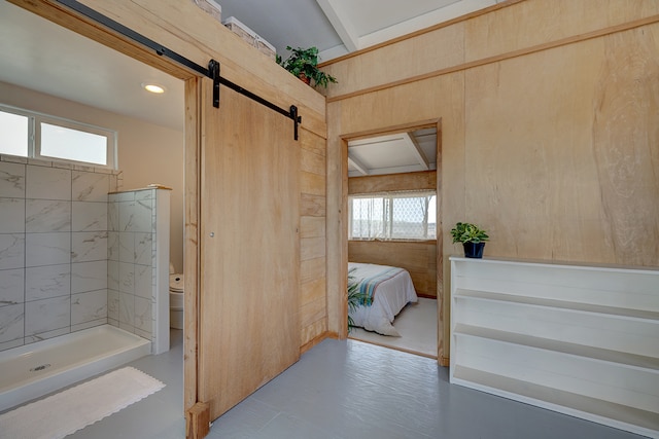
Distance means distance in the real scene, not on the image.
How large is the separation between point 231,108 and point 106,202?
7.42ft

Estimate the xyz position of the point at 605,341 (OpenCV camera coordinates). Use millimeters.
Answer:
(1770, 784, 1699)

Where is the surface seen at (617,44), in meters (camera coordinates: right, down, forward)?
(1.84, -1.12, 1.70)

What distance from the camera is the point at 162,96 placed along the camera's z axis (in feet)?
8.73

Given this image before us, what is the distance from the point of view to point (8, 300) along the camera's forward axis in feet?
7.50

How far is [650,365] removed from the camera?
147cm

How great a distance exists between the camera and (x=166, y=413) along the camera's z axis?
5.31 feet

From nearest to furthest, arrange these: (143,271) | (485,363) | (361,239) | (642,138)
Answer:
(642,138) < (485,363) < (143,271) < (361,239)

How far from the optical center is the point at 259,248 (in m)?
1.90

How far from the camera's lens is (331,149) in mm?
2732

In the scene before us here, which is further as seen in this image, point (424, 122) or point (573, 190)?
point (424, 122)

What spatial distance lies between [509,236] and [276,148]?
1865 millimetres

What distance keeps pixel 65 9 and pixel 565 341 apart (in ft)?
10.5

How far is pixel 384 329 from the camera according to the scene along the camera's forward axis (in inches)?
121

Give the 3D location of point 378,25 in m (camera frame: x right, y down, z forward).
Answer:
(0.45, -1.81, 2.46)

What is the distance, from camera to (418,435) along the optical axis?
4.76 ft

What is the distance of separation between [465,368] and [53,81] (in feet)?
14.0

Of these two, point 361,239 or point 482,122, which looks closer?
point 482,122

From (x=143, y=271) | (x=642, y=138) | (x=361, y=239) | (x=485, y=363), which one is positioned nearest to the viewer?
(x=642, y=138)

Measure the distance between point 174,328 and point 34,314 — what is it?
1155 mm

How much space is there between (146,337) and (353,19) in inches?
138

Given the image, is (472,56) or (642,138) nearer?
(642,138)

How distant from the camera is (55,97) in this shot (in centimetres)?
262
